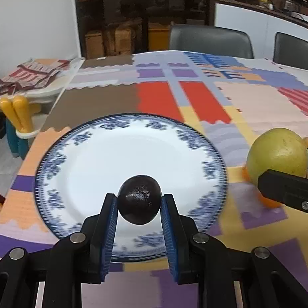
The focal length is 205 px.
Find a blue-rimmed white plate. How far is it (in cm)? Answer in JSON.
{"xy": [81, 168], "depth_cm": 23.9}
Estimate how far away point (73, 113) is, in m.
0.349
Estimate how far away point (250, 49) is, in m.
0.690
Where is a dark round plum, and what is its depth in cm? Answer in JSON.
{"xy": [139, 204], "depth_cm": 11.3}
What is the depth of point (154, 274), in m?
0.148
